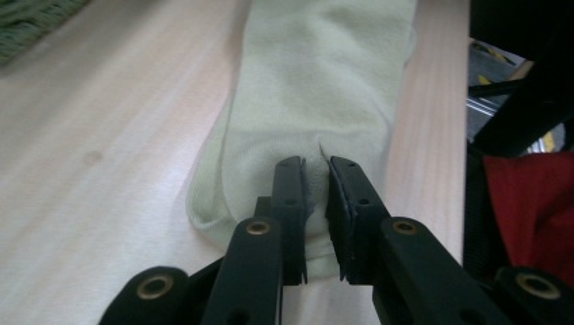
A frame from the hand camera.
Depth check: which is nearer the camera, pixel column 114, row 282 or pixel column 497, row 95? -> pixel column 114, row 282
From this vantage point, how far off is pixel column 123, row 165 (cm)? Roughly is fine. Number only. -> 11
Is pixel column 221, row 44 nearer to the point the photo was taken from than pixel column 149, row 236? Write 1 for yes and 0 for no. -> 0
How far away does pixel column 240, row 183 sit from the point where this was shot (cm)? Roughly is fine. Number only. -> 9
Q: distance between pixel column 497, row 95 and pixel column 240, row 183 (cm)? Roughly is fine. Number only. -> 136
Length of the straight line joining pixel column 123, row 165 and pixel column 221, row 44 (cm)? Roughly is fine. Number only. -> 8
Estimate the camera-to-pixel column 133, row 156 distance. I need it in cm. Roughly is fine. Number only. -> 11
